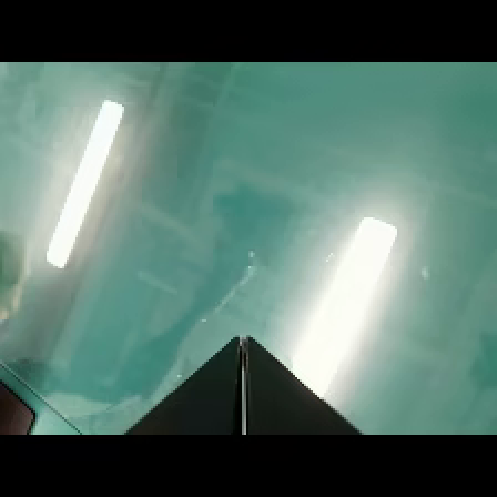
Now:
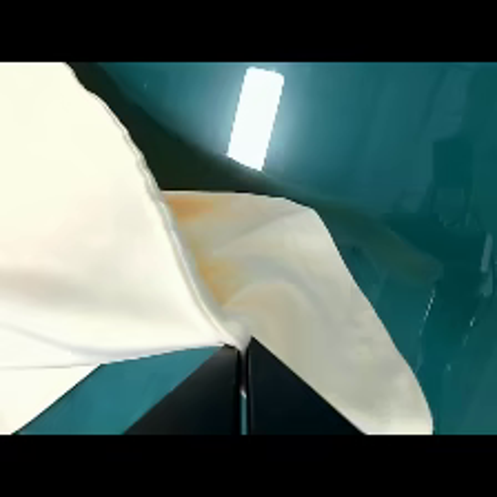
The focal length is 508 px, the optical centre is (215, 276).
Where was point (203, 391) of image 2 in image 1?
on the gripper
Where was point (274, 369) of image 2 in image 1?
on the gripper
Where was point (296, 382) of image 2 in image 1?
on the gripper
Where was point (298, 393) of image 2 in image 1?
on the gripper
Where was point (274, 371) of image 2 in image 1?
on the gripper
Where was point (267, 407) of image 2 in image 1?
on the gripper
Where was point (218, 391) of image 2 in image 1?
on the gripper
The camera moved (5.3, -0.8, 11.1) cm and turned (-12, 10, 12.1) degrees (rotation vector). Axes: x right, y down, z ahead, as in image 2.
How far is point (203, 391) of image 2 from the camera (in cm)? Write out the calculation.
Same point in image 1: it moves with the camera, so can't triangulate
Depth ≈ 12.4 cm
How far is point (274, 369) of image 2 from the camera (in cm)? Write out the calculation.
Same point in image 1: it moves with the camera, so can't triangulate
Depth ≈ 14.1 cm
